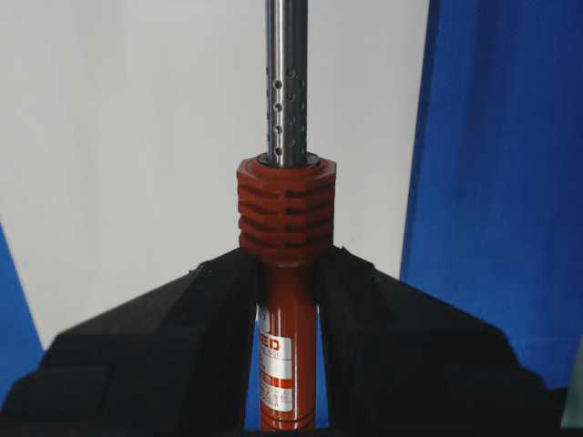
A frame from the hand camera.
Verify: the point at (485, 65) has smaller depth from the camera than the point at (86, 36).

No

Tell me how far into the scene the point at (562, 27) sits, measured from the camera. Report lengths in cm. Answer in a sentence.

It's about 30.7cm away.

How far are the point at (580, 120) and the point at (231, 216) from each other? Report lengths in cm. Answer in a sentence.

It's about 21.0cm.

How far does the point at (580, 120) lie from the point of view of this shot? Report lengths in cm. Tell me briefly.

Roughly 34.4cm from the viewpoint.

Checking: how far is the point at (231, 216) from my camera right now? Report lengths in cm. Answer in a sentence.

It's about 33.9cm away.

Camera-wise, the point at (396, 104) or the point at (469, 218), which is closer? Answer in a sentence.

It looks like the point at (396, 104) is nearer.

Any idea how far the point at (485, 65) is from the point at (469, 218)? Report lengths in cm. Answer in a sentence.

The distance is about 10.2cm.

Can you measure the point at (562, 27) to the point at (396, 104)? Report lengths in cm. Tell me briefly.

Just about 9.3cm.

